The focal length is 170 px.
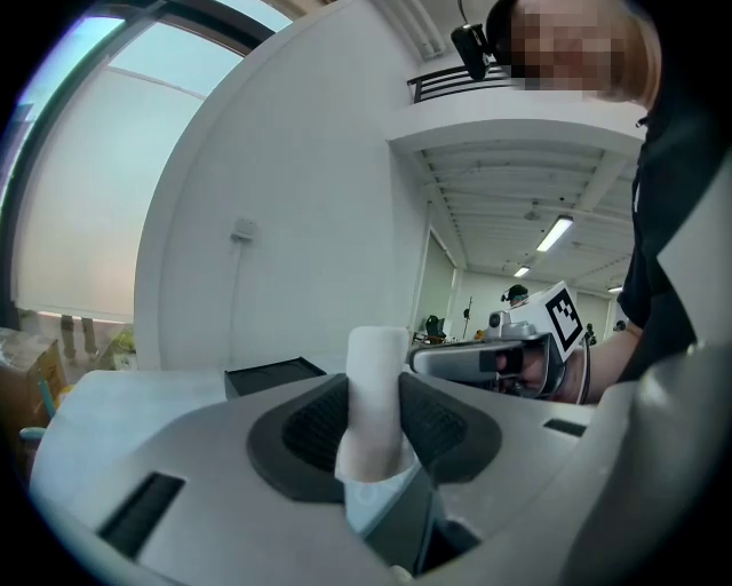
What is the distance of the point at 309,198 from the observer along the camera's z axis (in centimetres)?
81.8

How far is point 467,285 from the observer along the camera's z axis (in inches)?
177.54

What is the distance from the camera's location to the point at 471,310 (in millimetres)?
4389

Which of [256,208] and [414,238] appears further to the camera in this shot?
[414,238]

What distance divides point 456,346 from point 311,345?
97.3 cm

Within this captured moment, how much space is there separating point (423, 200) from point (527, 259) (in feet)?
11.251

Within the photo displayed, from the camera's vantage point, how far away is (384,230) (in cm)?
144.9

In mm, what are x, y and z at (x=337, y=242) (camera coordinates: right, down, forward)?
(-189, -300, 1038)

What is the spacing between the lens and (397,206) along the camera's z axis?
1.566 metres

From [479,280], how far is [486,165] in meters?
3.623

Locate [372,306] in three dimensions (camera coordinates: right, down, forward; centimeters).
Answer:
(3.2, 13.4, 145.9)

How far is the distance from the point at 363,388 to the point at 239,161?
886 millimetres

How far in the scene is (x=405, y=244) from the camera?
71.08 inches

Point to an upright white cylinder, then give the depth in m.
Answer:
(375, 364), 0.096 m

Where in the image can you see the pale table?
(119, 393)

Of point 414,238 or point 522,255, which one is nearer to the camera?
point 414,238

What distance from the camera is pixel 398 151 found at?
1.365 meters

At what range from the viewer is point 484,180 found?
1696 mm

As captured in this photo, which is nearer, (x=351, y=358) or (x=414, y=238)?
(x=351, y=358)
